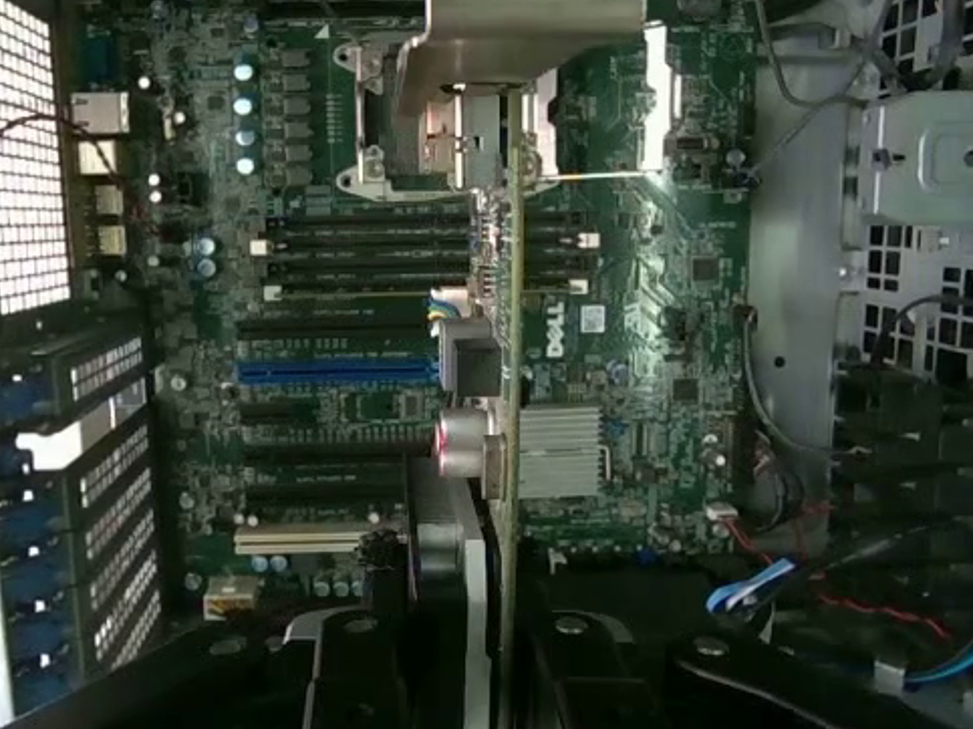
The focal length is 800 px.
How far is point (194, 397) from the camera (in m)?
0.378
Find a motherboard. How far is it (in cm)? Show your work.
Pixel: (297, 286)
Edges: (100, 271), (746, 241)
Size in pixels = √((746 - 100)² + (271 - 241)²) = 647 px
Real size ≈ 30.0 cm
Depth = focal length · real size / size in pixels = 800 · 30.0 / 647 = 37.1 cm
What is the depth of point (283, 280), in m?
0.363
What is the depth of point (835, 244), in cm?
39.0
